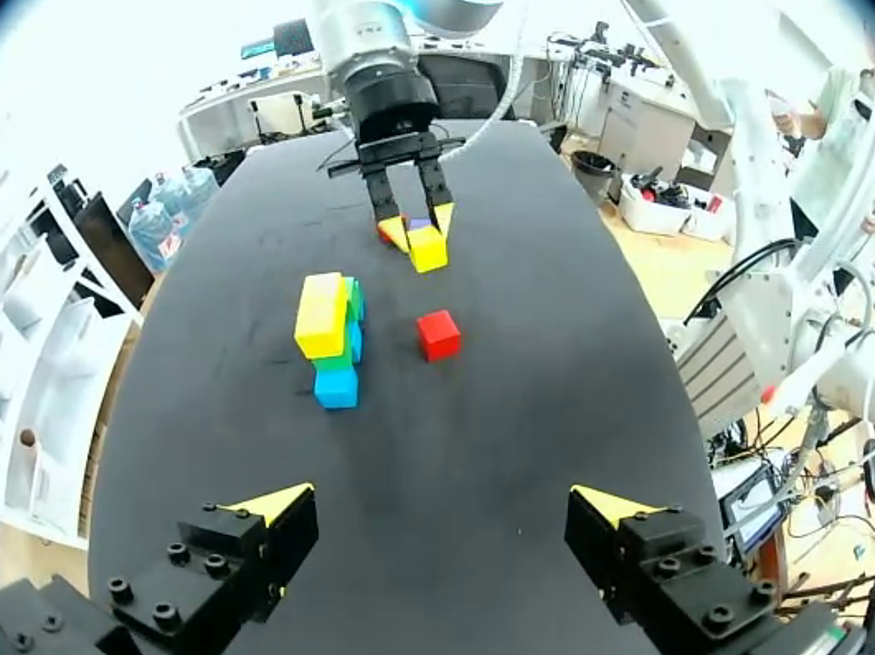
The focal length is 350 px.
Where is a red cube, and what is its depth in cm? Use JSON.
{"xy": [436, 330], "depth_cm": 30.7}
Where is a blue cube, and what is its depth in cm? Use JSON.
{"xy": [334, 385], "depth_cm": 27.9}
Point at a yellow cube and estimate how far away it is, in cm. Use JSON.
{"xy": [426, 240], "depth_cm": 30.8}
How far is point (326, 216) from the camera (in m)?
0.457
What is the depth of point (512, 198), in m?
0.471
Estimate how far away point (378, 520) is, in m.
0.250
